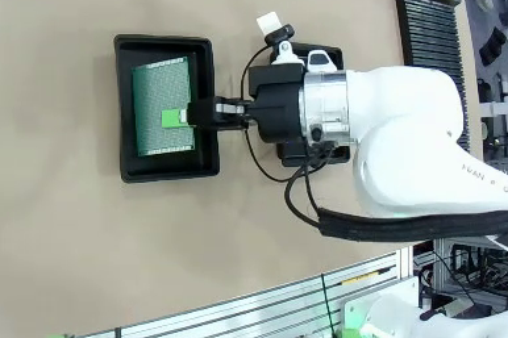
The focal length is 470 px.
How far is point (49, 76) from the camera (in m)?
0.566
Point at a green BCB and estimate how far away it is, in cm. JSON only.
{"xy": [158, 105], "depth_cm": 63.3}
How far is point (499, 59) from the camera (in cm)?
256.9
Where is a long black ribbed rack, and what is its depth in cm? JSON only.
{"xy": [431, 26], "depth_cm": 84.5}
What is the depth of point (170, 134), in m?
0.643
